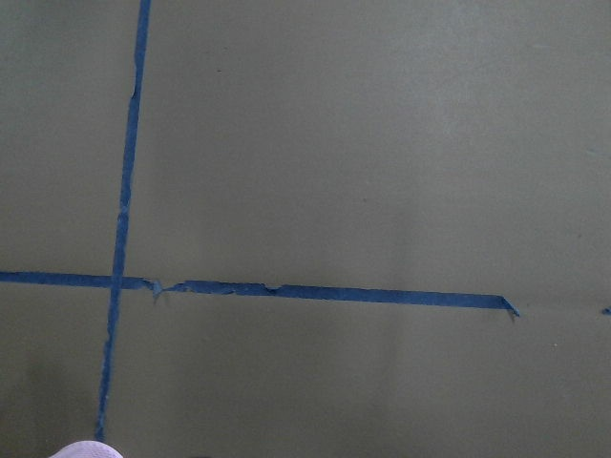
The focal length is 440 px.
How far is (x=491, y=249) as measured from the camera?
0.340m

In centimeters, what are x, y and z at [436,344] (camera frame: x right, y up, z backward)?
(9.9, -8.9, -33.5)

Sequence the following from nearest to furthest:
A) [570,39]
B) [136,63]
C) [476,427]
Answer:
[476,427]
[570,39]
[136,63]

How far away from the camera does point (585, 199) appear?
338mm

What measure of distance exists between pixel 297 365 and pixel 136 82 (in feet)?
0.921

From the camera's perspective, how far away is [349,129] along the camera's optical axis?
0.365 metres

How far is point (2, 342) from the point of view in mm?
372

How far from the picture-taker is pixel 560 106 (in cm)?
34.9

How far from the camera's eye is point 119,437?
351 millimetres

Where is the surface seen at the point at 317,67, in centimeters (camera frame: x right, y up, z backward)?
(0.9, 13.6, -37.5)

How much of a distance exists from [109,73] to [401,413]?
37.8cm

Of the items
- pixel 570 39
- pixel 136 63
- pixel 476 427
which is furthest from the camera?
pixel 136 63

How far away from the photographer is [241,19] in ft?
1.275

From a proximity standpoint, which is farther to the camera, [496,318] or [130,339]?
[130,339]

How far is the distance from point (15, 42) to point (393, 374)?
450mm

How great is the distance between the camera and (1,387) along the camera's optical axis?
1.204 feet

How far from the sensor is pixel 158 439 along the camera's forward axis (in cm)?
34.8

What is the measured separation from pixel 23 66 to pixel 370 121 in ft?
1.064

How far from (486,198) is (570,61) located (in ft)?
0.433

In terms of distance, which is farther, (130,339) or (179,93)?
(179,93)

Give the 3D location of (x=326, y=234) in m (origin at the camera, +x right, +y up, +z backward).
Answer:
(0.016, -0.005, -0.355)

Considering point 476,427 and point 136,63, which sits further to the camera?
point 136,63

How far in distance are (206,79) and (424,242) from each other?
0.759ft
